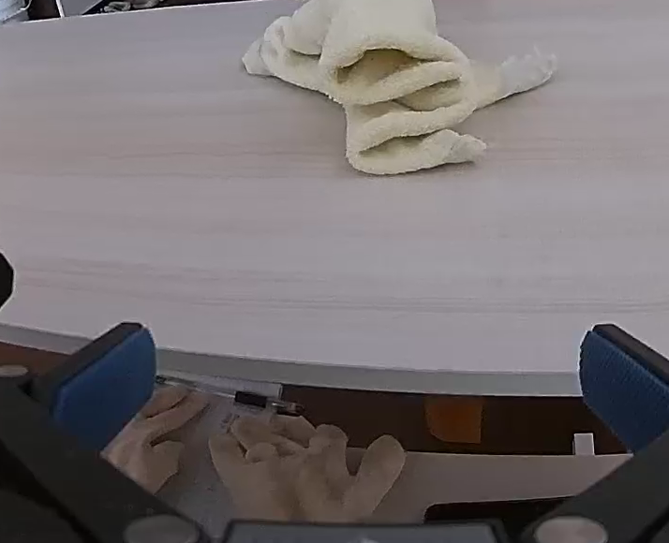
> Work out which of the surface at 5,9 and the surface at 209,190 is closer to the camera.
The surface at 209,190 is in front.
> I want the one farther from the camera, the surface at 413,316 or the surface at 210,476.
The more distant is the surface at 210,476.
> Estimate depth: the surface at 506,389. Answer in inches.
Its depth is about 8.7 inches.
> How far back from the lens is the surface at 660,286? Answer in inches.
Maybe 9.2 inches.
> How far is the surface at 637,74 from me, looking through this camera? Answer in inches.
Close to 14.2 inches.
> Estimate the distance that separates the surface at 637,74 and the surface at 506,389. Answer in inches.
Straight line: 9.2 inches.
